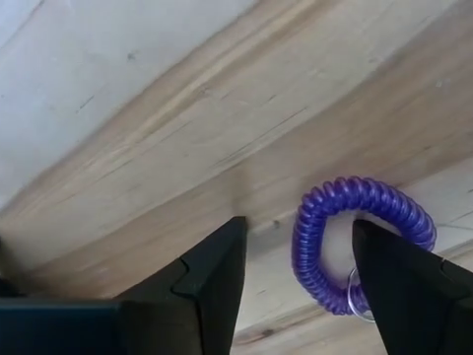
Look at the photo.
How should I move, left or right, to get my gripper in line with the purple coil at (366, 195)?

Right.

